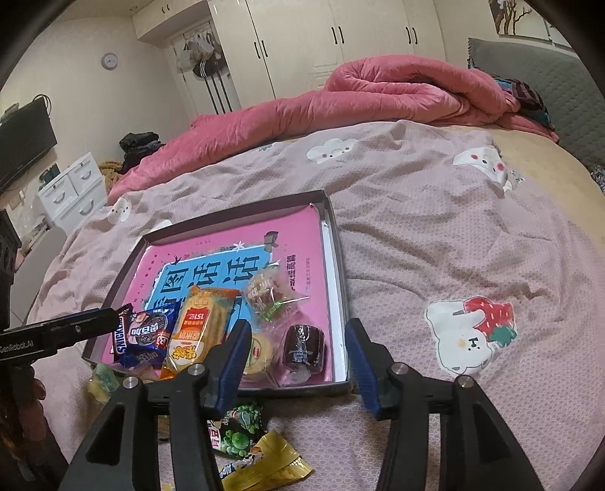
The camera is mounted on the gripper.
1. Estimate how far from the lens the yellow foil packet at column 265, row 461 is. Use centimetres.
10.3 cm
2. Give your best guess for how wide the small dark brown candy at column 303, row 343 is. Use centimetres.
2.8 cm
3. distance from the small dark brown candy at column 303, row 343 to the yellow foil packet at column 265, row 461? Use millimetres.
85 mm
